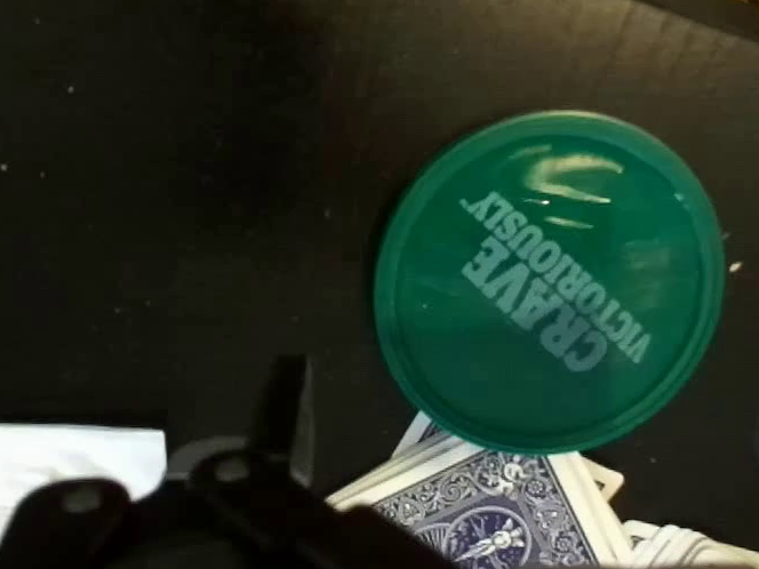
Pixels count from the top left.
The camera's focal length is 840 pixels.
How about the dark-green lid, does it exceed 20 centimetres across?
no

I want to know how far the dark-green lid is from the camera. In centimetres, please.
20.6

